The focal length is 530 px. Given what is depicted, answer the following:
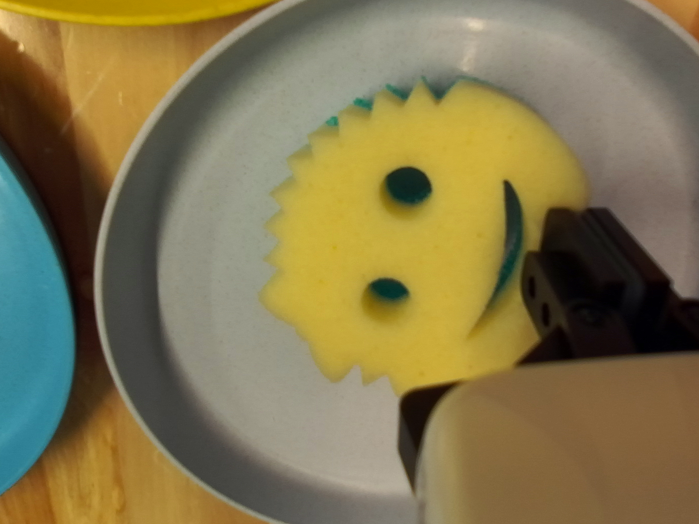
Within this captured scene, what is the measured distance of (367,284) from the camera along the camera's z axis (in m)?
0.17

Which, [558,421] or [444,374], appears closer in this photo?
[558,421]

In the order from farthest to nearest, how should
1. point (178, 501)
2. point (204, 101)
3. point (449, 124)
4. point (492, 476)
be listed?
point (178, 501), point (204, 101), point (449, 124), point (492, 476)

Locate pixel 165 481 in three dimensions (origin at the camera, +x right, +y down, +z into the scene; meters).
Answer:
(-0.090, 0.107, 0.263)

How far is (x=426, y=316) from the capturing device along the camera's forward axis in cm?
16.7

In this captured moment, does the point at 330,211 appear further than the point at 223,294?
No

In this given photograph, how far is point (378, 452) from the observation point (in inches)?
10.23

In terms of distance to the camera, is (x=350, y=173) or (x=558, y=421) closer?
(x=558, y=421)

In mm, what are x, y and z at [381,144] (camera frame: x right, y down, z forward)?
(9, -34, 153)

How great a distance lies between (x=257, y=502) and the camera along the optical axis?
243 mm

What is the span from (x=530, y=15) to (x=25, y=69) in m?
0.17

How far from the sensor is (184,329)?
0.723ft

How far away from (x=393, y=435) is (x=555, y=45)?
18.2cm

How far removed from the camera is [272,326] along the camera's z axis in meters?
0.22

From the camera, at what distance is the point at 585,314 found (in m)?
0.11

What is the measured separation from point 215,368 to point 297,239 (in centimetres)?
9.7

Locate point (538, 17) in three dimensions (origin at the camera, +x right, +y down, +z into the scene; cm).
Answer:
(6.2, -8.0, 17.2)

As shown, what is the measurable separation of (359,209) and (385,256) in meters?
0.02

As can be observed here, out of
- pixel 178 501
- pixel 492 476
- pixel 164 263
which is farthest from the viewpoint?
pixel 178 501

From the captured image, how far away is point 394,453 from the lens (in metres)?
0.26

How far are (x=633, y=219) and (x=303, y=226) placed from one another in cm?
13.8

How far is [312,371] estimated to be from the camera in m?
0.23

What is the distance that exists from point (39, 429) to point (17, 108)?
12.6 centimetres
